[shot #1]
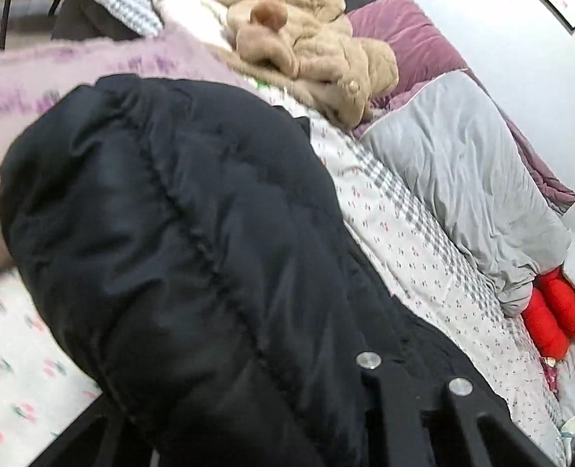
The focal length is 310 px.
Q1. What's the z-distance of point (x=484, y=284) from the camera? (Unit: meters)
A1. 0.739 m

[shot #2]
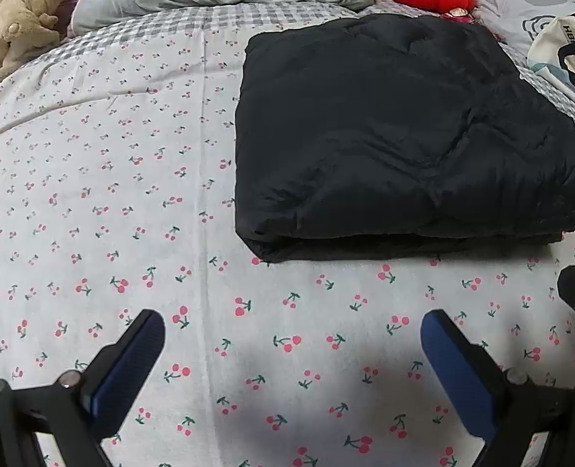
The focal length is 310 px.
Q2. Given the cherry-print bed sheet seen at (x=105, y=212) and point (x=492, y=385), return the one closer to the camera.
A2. Point (x=492, y=385)

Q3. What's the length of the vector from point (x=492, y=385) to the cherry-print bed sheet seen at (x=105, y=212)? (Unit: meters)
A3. 0.297 m

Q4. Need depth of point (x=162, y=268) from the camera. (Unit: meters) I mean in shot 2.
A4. 0.216 m

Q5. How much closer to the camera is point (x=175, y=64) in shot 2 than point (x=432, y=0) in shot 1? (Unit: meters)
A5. 0.448 m

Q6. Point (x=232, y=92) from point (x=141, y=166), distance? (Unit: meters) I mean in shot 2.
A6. 0.162 m

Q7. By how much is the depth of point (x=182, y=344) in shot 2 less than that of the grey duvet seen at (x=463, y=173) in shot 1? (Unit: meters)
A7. 0.598 m

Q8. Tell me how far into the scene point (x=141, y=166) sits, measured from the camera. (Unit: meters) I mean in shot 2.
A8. 0.283 m

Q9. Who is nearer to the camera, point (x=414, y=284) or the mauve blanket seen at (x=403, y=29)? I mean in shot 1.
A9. Point (x=414, y=284)

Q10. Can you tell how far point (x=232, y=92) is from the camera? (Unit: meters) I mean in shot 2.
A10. 0.366 m

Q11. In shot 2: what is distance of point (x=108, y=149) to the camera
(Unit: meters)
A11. 0.300 m

